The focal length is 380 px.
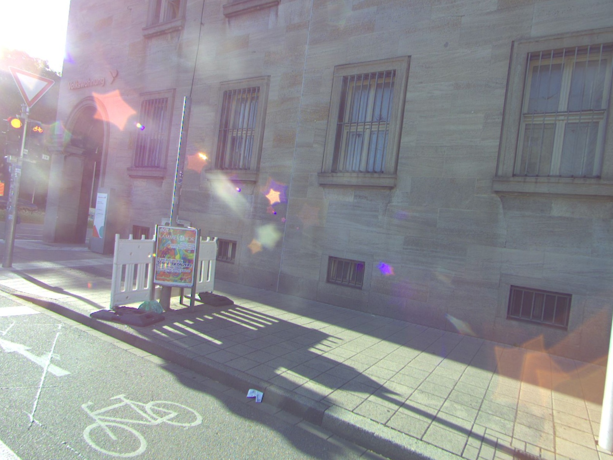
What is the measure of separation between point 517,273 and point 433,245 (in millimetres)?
1378

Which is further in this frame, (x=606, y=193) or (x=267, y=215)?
(x=267, y=215)

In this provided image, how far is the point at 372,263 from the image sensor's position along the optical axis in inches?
285

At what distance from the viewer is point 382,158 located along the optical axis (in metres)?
7.36

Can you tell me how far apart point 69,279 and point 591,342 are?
9390 mm

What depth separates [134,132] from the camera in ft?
37.9

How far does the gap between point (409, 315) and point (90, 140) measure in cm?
1363

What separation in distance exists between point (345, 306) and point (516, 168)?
383 cm

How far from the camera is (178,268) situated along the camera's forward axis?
19.1 ft

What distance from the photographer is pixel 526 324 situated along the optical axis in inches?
228

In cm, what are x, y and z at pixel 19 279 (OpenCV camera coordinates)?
(-560, 94, 744)

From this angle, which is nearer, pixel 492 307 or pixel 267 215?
pixel 492 307

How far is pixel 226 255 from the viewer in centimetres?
969

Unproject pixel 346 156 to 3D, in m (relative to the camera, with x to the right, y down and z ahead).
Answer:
(0.85, -1.52, 8.11)

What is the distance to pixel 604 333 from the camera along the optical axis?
17.5ft

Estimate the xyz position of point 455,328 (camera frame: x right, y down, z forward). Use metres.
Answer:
(2.53, 1.62, 6.36)

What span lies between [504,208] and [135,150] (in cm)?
1010

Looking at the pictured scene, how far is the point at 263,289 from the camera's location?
336 inches

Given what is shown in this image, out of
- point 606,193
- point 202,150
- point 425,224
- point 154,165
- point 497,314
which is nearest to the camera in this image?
point 606,193

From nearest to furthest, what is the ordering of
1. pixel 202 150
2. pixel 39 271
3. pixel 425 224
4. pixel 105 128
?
pixel 425 224
pixel 39 271
pixel 202 150
pixel 105 128

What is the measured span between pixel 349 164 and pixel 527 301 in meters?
4.10

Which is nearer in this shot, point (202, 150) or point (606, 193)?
point (606, 193)

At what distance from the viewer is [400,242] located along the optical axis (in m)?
6.98
